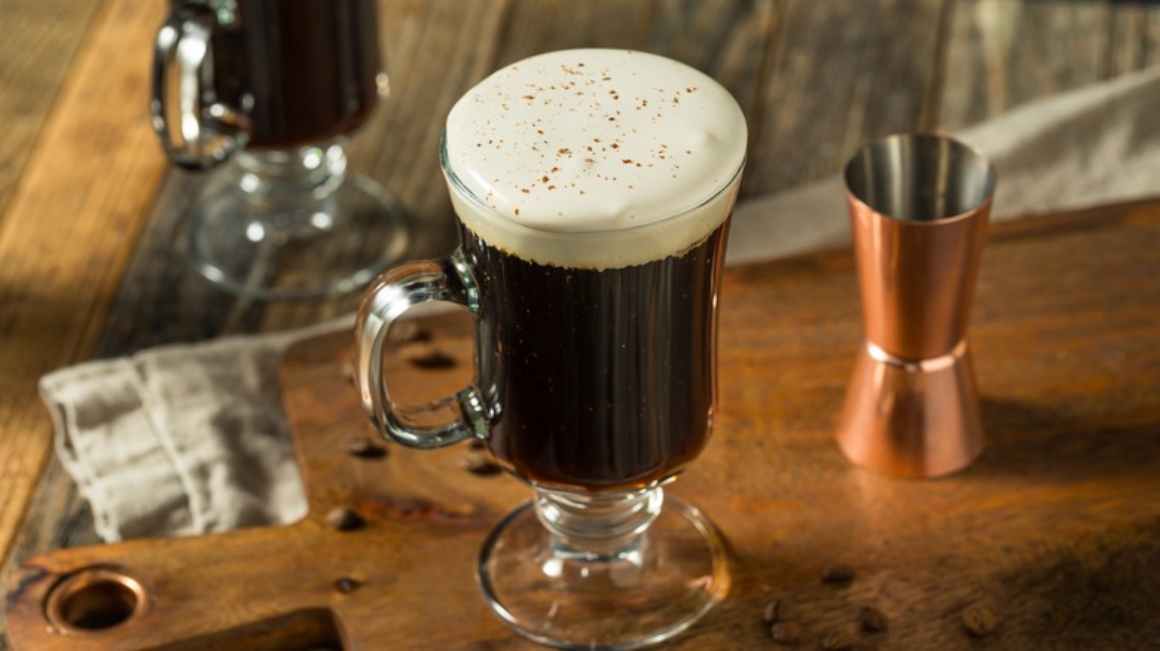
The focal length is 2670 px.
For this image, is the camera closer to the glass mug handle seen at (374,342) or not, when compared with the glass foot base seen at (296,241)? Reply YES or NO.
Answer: YES
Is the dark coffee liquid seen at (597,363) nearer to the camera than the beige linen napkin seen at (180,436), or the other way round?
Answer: the dark coffee liquid
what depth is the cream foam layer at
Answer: 27.1 in
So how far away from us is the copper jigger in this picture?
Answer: 30.9 in
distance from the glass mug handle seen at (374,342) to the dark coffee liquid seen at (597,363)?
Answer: 2.5 in
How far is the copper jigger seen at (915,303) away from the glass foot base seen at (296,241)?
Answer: 11.3 in
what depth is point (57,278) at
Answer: 37.7 in
